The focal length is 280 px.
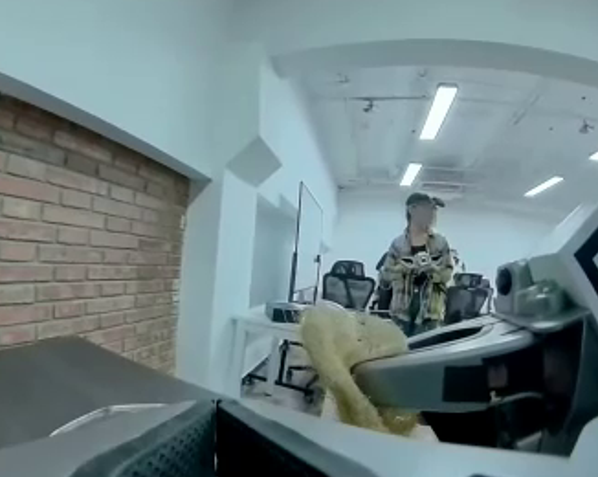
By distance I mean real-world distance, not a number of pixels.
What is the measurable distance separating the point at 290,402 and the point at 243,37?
247.8cm

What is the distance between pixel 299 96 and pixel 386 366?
3356 mm

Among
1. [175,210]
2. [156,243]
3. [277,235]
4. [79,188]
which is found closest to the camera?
[79,188]

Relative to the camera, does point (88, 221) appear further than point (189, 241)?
No

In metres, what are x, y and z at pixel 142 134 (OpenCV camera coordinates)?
(-0.493, -0.358, 0.784)

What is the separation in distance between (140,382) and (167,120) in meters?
0.899

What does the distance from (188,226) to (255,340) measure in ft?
4.475

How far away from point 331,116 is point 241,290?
310.2 centimetres

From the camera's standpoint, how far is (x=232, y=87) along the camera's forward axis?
1279mm

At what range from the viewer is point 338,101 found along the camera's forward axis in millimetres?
3408

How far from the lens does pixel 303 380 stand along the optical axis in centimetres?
225.4

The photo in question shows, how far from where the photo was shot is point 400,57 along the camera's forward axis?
53.42 inches

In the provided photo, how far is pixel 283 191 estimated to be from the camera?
240.1cm

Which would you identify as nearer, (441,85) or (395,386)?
(395,386)

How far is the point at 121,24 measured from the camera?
642mm

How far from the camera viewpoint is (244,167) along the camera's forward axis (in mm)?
1388

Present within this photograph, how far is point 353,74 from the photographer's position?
2875 mm

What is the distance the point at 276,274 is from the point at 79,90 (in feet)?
7.033

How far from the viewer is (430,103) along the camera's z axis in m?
3.242

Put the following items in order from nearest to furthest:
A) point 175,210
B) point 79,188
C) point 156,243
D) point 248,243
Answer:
point 79,188, point 156,243, point 175,210, point 248,243

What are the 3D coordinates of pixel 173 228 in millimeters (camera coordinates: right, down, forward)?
(-571, -54, 1181)

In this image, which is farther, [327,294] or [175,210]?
[327,294]

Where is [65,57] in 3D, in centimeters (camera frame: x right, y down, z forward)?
(-54.7, -49.0, 47.2)
